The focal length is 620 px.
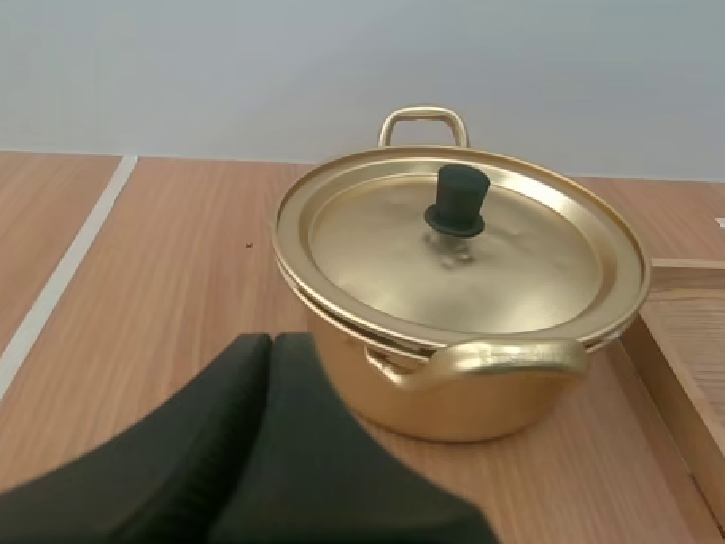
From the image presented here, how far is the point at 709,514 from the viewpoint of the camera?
10.43 inches

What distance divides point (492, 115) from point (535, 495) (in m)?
0.30

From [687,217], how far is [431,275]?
299 millimetres

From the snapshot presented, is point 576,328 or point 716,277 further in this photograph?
point 716,277

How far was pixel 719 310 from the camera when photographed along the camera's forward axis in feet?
1.18

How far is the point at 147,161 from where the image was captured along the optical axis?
485mm

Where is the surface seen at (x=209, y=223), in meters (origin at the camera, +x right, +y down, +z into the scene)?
(-0.105, -0.033, 0.419)

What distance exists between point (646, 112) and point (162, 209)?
0.37 metres

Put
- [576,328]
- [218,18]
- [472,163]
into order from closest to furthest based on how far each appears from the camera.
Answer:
[576,328] → [472,163] → [218,18]

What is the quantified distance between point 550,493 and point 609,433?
0.05 metres

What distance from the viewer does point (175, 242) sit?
0.40 meters

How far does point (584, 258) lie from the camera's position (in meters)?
0.28

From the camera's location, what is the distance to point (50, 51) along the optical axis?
43.5 cm

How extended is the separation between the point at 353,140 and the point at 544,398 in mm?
280

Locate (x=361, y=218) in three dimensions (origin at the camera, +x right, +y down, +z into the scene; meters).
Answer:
(-0.001, -0.026, 0.295)

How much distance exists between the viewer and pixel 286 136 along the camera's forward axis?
480 mm

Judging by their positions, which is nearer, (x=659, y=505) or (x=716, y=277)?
(x=659, y=505)

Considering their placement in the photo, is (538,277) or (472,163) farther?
(472,163)

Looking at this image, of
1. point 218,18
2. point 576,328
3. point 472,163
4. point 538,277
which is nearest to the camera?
point 576,328

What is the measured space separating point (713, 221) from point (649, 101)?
102 mm

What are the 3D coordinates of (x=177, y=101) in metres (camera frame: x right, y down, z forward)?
(-0.142, -0.131, 0.461)

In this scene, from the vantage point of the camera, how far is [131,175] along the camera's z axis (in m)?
0.46

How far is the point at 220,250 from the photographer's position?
15.49 inches
